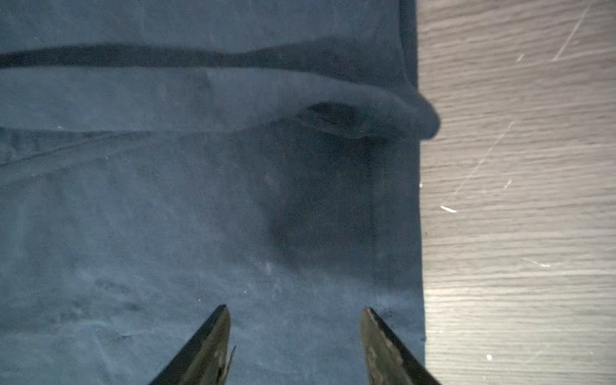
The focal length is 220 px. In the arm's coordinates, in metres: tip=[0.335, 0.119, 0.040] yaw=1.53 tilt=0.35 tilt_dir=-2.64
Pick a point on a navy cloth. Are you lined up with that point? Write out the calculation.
Navy cloth: at (212, 134)
Spot straight below the gripper: (305, 283)
Gap right in the picture ≈ -0.043 m
Gap up in the picture ≈ 0.074 m
Picture right, in the arm's axes = (cos(yaw), sin(yaw)) = (cos(1.53), sin(1.53)) = (0.041, 0.999)
Picture up, in the arm's axes = (-sin(yaw), cos(yaw)) = (-0.999, 0.041)
Move = gap right × picture right + gap up × picture up = -0.043 × (0.041, 0.999) + 0.074 × (-0.999, 0.041) = (-0.076, -0.040) m
New position = tip + move = (0.335, 0.119) + (-0.076, -0.040) = (0.259, 0.079) m
Distance to move = √((-0.076)² + (-0.040)²) = 0.086 m
Lined up (within 0.02 m)? 0.086 ≥ 0.02, so no
